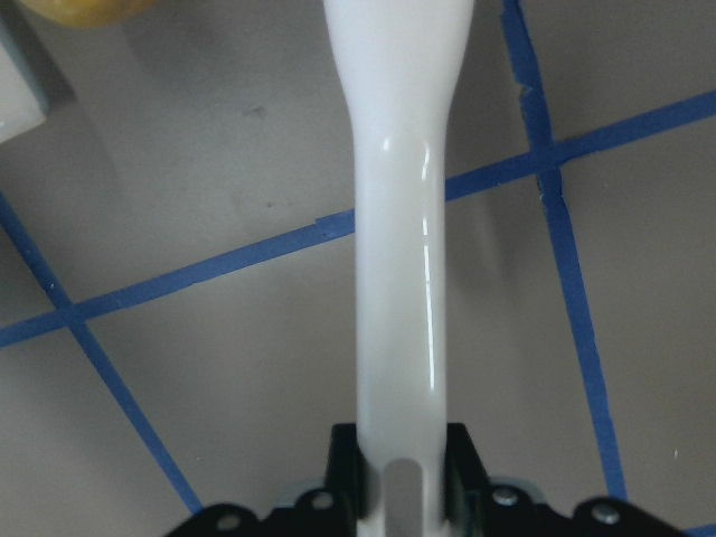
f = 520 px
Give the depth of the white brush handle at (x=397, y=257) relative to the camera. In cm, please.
Around 13.4 cm.
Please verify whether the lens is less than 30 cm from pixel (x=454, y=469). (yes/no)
Yes.
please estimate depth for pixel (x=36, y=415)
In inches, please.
Around 11.3 in.
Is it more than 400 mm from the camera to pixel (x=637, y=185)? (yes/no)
No.
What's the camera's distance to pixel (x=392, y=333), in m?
Around 0.137 m.
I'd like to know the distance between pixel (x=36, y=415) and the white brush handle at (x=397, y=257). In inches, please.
Around 10.3 in.
